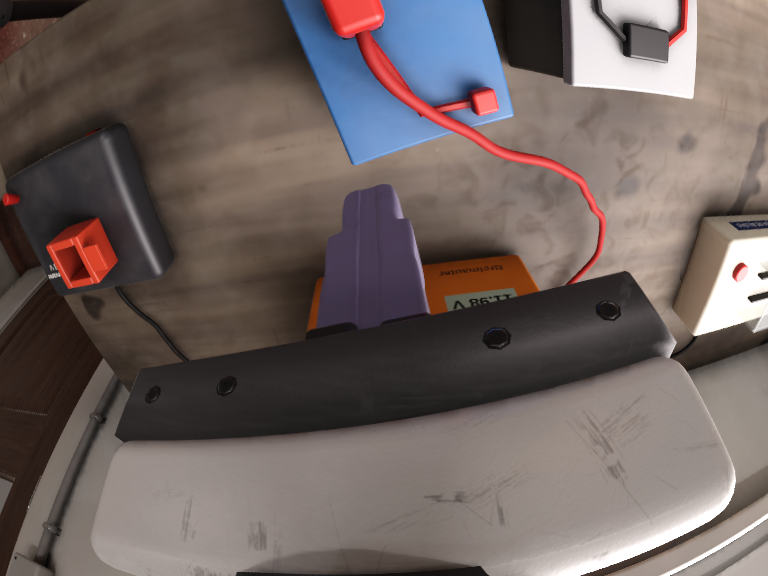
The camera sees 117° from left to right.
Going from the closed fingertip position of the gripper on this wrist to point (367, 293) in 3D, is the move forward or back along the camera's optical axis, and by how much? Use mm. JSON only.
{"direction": "back", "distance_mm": 53}

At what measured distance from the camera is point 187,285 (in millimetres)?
361

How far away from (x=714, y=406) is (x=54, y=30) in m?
0.980

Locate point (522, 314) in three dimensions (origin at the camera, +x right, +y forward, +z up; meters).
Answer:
(0.024, 0.062, -0.005)

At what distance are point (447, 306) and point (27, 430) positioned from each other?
3.215 feet

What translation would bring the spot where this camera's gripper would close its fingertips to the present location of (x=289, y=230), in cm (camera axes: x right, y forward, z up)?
(-8.1, 18.1, 2.0)

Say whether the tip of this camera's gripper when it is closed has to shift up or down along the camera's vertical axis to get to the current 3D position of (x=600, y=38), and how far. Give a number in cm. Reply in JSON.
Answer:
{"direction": "up", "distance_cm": 9.8}

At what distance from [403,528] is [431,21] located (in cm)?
18.6

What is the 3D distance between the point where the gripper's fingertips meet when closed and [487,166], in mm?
190

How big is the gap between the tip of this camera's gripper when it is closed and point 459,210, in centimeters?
19.2

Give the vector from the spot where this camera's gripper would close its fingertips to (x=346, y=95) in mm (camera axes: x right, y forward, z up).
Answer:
(-14, 16, 61)

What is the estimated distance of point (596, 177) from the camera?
0.304m

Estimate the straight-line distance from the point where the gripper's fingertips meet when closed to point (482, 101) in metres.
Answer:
0.074

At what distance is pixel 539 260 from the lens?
0.358 m

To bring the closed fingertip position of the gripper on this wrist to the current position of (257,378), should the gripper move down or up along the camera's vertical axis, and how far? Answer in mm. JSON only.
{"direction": "down", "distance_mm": 49}

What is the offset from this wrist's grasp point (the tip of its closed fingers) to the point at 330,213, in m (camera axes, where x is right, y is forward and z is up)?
(-0.043, 0.173, 0.033)

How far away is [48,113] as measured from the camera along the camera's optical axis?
0.235 meters

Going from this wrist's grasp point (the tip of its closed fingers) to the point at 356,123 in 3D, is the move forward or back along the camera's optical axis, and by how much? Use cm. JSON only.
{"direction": "forward", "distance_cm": 2.4}

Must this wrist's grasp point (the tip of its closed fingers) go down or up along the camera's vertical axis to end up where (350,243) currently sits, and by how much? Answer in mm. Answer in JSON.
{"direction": "down", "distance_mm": 18}

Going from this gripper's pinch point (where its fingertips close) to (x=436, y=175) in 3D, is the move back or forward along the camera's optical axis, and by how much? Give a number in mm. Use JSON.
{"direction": "forward", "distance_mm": 155}
